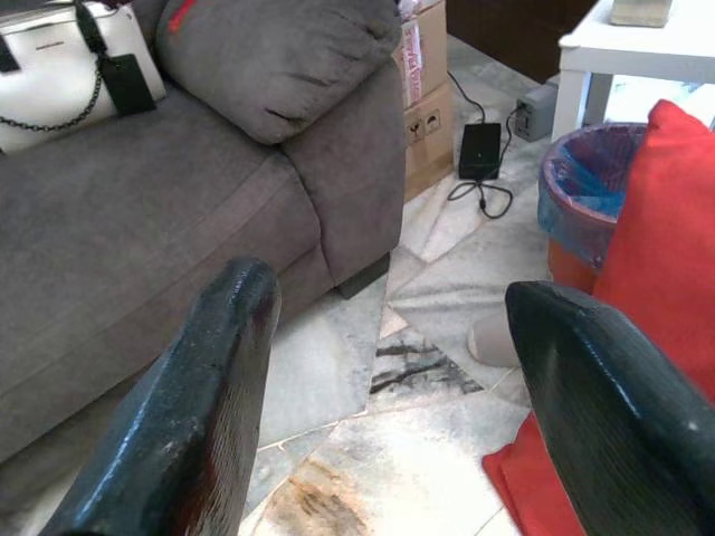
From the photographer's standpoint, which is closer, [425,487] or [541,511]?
[541,511]

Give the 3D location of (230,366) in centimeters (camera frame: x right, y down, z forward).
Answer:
(-1.8, 1.4, 6.4)

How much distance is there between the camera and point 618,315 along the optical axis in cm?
7.5

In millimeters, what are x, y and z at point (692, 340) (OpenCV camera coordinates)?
(281, 62, 382)

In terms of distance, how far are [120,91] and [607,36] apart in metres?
0.883

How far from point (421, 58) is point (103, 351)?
0.791 metres

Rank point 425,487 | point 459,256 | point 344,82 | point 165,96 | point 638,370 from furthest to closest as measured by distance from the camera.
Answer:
point 459,256, point 165,96, point 425,487, point 344,82, point 638,370

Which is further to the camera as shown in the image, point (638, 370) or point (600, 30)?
point (600, 30)

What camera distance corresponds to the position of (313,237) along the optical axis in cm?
76.2

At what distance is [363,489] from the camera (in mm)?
726

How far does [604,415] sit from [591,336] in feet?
0.039

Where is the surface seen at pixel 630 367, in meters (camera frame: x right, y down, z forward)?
(0.038, 0.014, 0.064)

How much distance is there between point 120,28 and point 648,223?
794 millimetres

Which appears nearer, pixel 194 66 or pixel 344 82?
pixel 344 82

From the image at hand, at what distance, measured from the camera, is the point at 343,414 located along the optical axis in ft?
2.659

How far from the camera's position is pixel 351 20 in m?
0.603

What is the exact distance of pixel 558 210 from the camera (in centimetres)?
71.7

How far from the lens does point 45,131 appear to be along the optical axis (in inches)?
29.24

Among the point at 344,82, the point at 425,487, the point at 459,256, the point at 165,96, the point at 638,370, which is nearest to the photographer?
the point at 638,370

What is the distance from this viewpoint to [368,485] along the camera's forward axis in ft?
2.395

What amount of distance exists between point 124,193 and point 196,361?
0.649 m

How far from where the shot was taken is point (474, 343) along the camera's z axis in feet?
2.726

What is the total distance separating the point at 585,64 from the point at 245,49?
636mm
